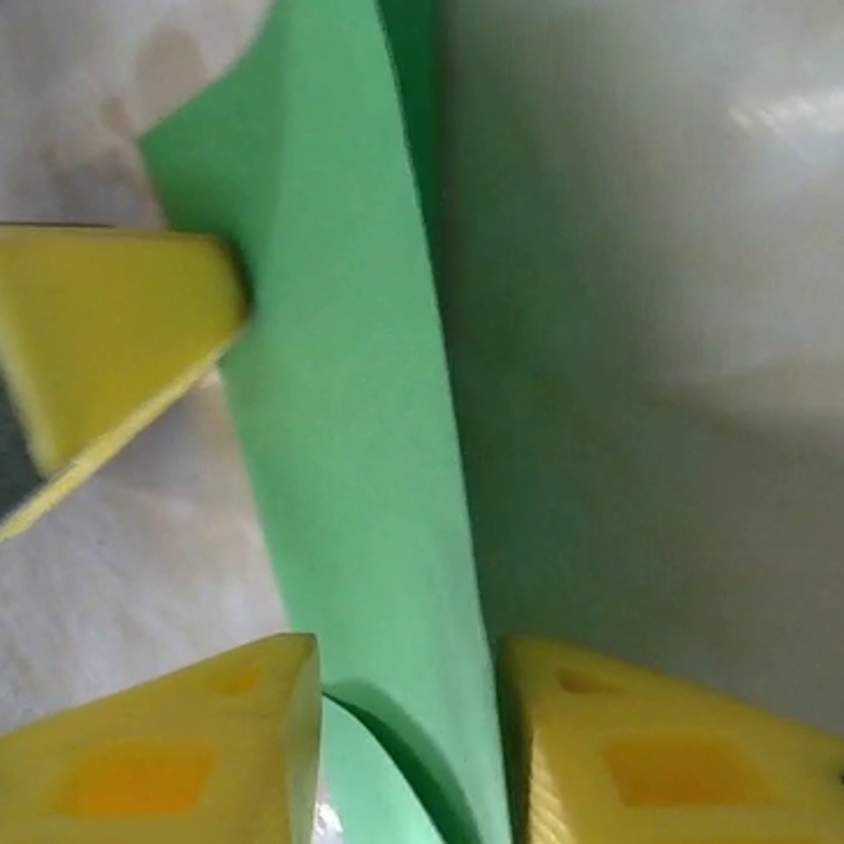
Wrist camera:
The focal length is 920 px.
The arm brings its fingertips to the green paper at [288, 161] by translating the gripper 0.016 m left, 0.039 m up and 0.057 m forward.
